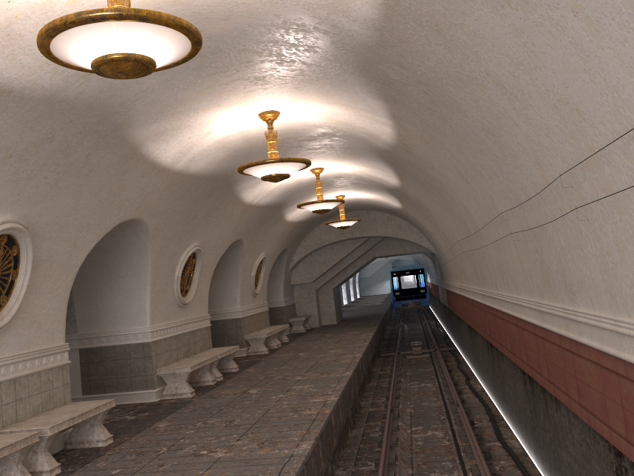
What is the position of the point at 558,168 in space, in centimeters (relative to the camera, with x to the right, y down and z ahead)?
(160, -47, 438)

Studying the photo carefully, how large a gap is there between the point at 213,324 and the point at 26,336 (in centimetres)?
962

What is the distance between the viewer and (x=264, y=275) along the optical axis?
64.2ft

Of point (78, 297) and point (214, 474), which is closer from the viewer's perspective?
point (214, 474)

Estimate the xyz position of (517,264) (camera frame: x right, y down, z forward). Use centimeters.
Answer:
(225, 29, 741)

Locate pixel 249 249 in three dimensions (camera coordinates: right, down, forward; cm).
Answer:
(-173, 29, 1675)

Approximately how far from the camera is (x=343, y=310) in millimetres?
36626

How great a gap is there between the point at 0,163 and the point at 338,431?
5.46 m

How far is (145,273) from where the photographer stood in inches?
425

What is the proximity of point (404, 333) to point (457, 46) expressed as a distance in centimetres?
2605

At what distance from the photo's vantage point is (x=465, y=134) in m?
6.27

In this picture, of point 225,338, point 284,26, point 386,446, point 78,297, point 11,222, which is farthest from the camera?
point 225,338

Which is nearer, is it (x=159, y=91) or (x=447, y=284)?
(x=159, y=91)

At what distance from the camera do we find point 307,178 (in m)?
14.6

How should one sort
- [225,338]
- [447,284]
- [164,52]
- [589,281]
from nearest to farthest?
[164,52] < [589,281] < [225,338] < [447,284]

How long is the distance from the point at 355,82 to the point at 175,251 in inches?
229

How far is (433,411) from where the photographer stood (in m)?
13.3

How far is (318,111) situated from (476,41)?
4.89 m

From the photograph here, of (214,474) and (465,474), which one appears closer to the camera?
(214,474)

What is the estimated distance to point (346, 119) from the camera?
9.05m

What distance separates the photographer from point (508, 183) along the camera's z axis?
19.9 feet

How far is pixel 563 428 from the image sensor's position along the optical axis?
6803 mm

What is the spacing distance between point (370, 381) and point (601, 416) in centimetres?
1239
